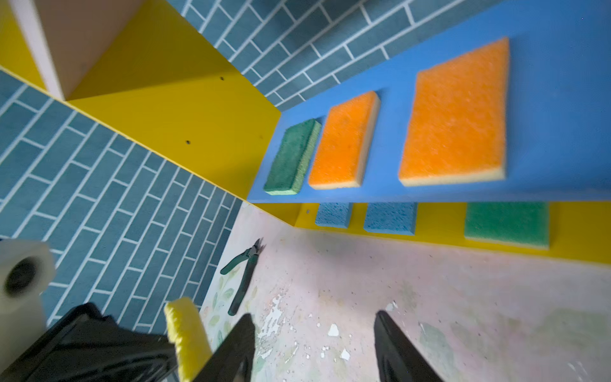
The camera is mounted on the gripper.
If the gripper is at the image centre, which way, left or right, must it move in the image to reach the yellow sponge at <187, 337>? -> Left
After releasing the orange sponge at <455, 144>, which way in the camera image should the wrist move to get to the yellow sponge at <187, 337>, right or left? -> Left
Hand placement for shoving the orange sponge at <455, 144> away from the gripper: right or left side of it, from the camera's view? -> Left
